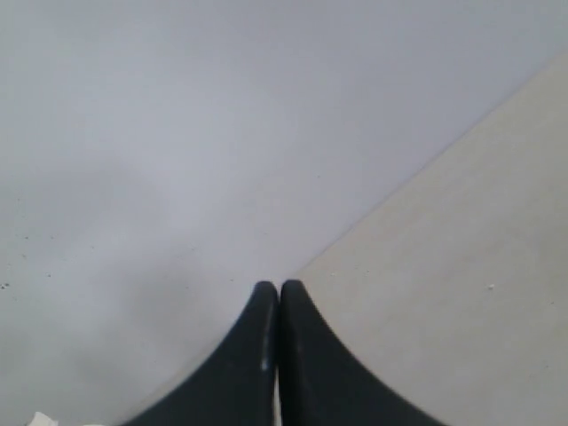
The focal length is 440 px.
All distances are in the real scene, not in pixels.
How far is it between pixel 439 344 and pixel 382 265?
17.0cm

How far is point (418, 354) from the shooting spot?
0.400 m

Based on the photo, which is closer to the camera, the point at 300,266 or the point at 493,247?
the point at 493,247

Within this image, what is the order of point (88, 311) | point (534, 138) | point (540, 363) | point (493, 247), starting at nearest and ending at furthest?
point (540, 363), point (493, 247), point (534, 138), point (88, 311)

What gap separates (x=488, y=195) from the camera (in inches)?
19.70

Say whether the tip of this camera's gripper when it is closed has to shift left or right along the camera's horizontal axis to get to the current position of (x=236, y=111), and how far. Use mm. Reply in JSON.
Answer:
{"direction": "left", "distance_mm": 66}

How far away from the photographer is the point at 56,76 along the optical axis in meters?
0.602

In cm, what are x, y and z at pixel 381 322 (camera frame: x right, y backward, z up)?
(10.6, -47.2, -13.7)

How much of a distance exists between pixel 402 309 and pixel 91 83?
496 mm

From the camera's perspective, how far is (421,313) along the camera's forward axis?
43.7 centimetres

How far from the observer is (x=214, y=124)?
0.631m

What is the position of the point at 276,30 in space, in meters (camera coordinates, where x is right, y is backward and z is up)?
(-0.008, -0.590, 0.221)

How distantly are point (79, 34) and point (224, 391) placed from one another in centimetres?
62.5

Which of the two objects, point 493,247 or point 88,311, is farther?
point 88,311

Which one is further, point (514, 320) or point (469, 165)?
point (469, 165)

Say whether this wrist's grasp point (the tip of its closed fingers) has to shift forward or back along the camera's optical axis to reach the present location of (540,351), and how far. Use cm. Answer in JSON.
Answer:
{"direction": "forward", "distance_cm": 19.6}

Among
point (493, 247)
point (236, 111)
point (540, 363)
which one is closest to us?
point (540, 363)

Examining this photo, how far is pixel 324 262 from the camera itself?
68.1cm

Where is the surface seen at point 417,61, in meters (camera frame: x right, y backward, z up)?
(0.188, -0.613, 0.186)

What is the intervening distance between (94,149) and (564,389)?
1.995 feet

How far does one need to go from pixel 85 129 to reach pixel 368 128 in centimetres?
40.8

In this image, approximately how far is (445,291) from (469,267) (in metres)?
0.033

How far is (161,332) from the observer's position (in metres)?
0.748

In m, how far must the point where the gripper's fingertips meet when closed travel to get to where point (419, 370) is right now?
0.315

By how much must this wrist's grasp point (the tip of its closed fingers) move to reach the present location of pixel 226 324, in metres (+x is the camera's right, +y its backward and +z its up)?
(-0.095, -0.626, -0.188)

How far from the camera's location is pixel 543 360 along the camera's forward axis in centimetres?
31.0

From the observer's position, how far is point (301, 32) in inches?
23.32
